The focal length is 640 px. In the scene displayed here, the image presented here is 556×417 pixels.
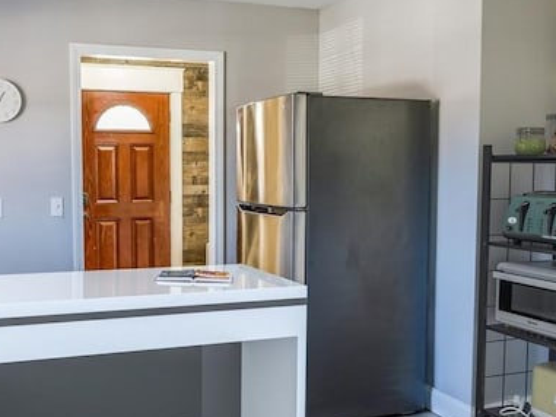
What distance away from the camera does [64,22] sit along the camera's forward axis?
387cm

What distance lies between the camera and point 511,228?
3.14 metres

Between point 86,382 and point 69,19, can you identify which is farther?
point 69,19

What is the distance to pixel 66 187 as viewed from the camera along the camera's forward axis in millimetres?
3924

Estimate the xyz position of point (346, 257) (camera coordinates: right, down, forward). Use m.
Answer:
(0.35, 0.25, 3.36)

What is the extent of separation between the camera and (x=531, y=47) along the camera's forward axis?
11.2 ft

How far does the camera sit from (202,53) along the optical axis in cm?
424

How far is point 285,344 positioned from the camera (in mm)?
2210

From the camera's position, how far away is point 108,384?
2227 mm

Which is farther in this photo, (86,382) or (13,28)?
(13,28)

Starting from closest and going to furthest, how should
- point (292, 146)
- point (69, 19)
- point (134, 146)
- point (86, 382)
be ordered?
point (86, 382) → point (292, 146) → point (69, 19) → point (134, 146)

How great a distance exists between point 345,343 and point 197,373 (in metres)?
1.19

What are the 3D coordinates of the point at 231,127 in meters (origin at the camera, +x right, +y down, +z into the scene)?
(-0.32, -0.55, 4.35)

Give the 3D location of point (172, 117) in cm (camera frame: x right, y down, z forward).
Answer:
(-94, -82, 570)

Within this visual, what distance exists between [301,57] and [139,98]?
1.71 metres

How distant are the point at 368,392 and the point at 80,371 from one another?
1.78 m

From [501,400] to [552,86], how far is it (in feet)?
5.43

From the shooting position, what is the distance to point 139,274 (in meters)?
2.30

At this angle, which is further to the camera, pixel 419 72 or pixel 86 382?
pixel 419 72

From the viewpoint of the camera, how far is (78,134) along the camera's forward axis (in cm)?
394

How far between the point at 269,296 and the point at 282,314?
3.1 inches

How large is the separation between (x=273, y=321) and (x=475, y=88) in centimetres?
181

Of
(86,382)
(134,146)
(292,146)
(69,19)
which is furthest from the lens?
(134,146)
